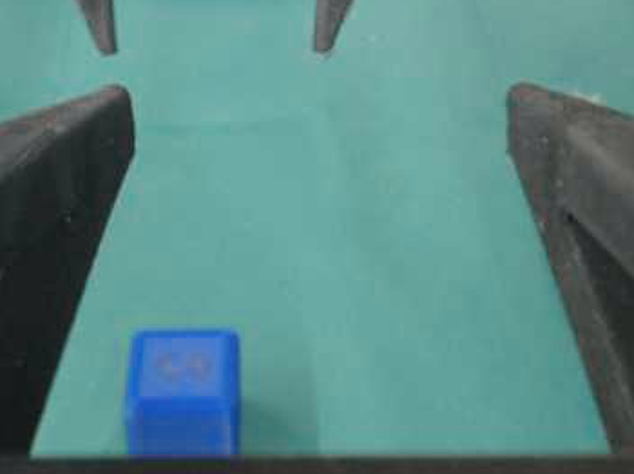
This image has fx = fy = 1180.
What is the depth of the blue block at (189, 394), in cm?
40.4
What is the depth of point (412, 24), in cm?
66.9
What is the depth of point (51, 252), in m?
0.13
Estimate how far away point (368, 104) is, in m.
0.61
